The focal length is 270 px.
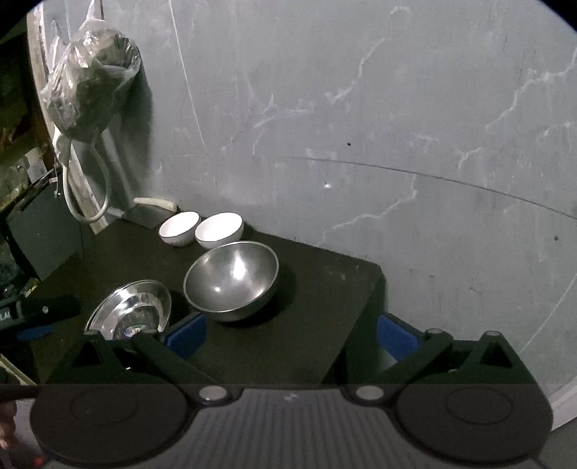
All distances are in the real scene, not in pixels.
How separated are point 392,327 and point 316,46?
0.293 metres

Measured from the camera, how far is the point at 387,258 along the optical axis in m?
0.368

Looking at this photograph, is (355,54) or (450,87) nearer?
(450,87)

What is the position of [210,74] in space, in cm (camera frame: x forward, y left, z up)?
(32.8, 12.5, 27.0)

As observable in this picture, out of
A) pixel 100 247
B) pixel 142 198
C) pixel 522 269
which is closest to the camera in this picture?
pixel 522 269

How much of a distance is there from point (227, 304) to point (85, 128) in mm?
521

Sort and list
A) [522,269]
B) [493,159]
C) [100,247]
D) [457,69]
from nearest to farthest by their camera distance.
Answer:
[457,69]
[493,159]
[522,269]
[100,247]

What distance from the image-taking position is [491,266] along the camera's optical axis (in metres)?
0.277

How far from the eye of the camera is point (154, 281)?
0.355 metres

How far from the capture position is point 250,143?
379 millimetres

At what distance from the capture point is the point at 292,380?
250mm

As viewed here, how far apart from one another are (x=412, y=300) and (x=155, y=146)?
0.605 metres

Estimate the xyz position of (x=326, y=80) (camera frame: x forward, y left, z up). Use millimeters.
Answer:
(260, -39, 195)

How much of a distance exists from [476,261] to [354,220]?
0.178 metres

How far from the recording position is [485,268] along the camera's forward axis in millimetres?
285

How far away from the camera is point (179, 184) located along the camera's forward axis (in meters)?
0.555

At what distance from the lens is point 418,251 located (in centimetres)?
33.3

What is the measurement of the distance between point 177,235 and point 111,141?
50.1 cm

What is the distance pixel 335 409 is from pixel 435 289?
14.22 inches

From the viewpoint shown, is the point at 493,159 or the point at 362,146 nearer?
the point at 493,159

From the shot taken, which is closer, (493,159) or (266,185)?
(493,159)

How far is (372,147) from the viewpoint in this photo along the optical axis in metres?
0.285

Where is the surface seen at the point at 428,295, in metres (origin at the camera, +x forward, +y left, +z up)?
(0.363, -0.203, -0.064)
